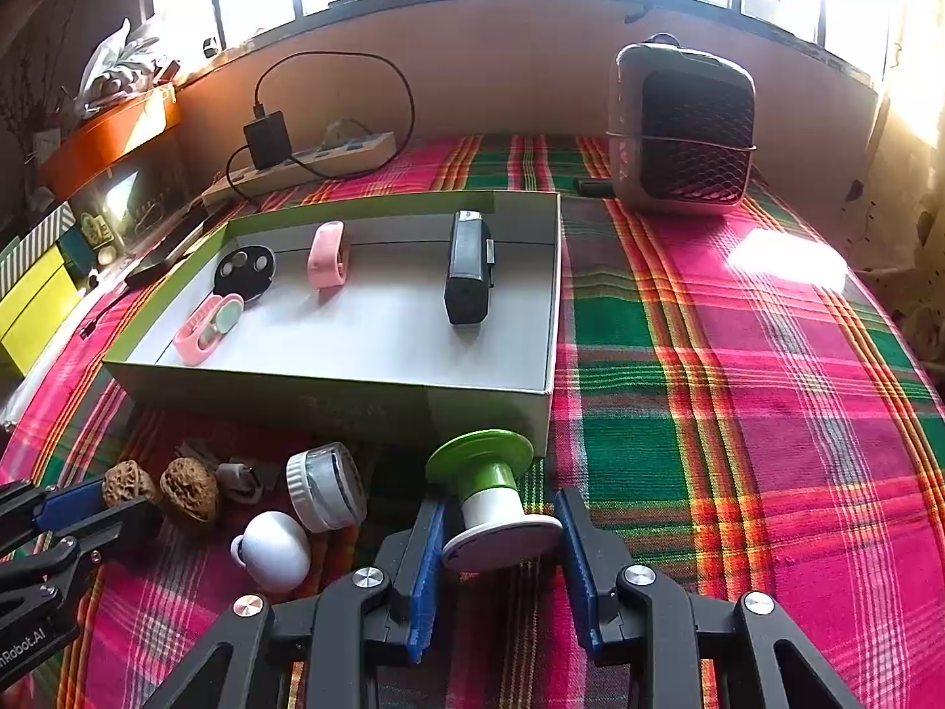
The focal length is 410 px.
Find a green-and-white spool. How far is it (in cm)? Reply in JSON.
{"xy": [480, 466], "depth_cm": 11.3}
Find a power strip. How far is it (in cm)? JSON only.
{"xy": [360, 155], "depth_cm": 35.1}
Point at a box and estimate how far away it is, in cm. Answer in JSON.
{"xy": [367, 359], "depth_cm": 17.7}
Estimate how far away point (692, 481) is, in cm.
13.1
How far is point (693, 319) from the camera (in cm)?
18.7
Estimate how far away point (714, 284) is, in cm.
20.7
